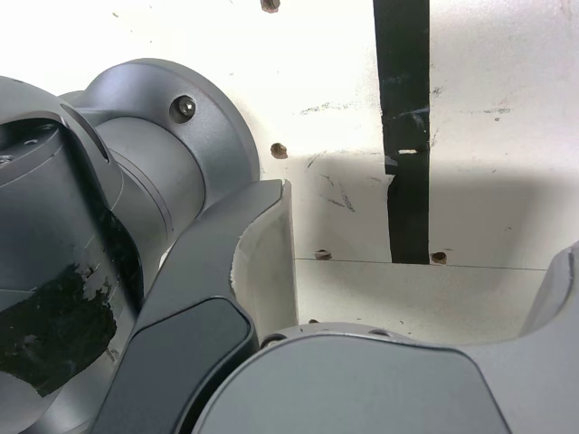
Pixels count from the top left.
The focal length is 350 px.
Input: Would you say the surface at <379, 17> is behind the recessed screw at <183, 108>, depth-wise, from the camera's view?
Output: no
